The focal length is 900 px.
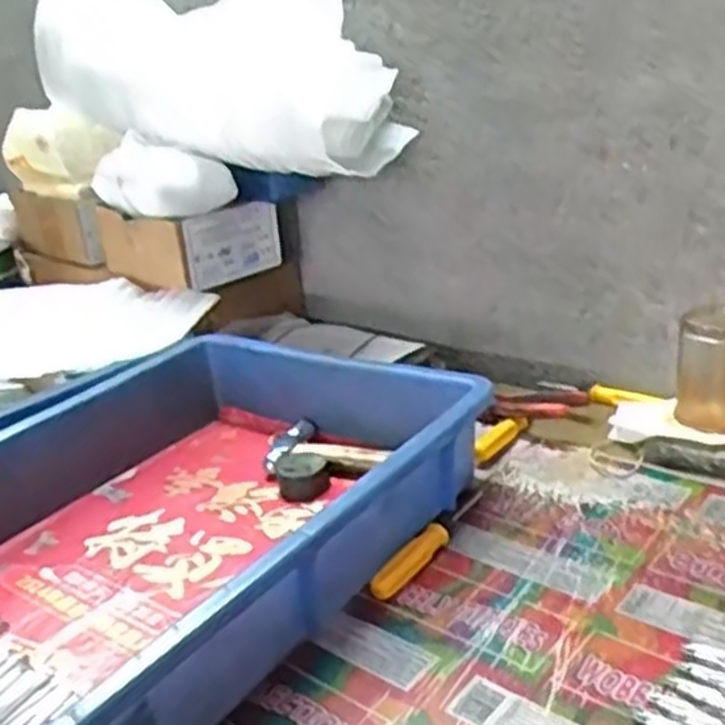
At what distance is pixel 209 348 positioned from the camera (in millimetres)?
745

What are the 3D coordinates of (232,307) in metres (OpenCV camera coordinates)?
(-0.125, -0.053, 0.869)

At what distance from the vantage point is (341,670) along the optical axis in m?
0.490

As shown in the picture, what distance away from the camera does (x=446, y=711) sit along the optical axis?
1.478ft

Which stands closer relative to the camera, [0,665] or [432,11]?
[0,665]

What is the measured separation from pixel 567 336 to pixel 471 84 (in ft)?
0.739

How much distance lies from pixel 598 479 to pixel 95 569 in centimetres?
34.8

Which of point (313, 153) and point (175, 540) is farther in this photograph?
point (313, 153)

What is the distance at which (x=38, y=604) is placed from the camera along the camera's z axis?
0.564m

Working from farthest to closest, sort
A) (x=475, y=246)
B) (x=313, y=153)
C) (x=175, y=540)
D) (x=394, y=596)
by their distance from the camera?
(x=475, y=246), (x=313, y=153), (x=175, y=540), (x=394, y=596)

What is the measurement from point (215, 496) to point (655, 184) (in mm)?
397

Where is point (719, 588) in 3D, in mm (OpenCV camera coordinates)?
(206, 131, 513)

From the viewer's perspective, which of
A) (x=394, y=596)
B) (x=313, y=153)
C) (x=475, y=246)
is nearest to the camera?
(x=394, y=596)

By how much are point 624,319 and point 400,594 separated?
315 mm

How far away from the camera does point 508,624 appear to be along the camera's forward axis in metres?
0.505

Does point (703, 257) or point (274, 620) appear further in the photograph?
point (703, 257)

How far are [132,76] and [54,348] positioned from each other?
342 millimetres

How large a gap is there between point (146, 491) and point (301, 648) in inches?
9.28

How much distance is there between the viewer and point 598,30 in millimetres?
648

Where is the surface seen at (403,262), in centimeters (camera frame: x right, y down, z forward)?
(4.0, -9.7, 86.6)

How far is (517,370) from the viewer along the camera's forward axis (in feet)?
2.652

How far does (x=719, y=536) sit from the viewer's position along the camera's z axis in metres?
0.557

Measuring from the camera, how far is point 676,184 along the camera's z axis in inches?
25.38
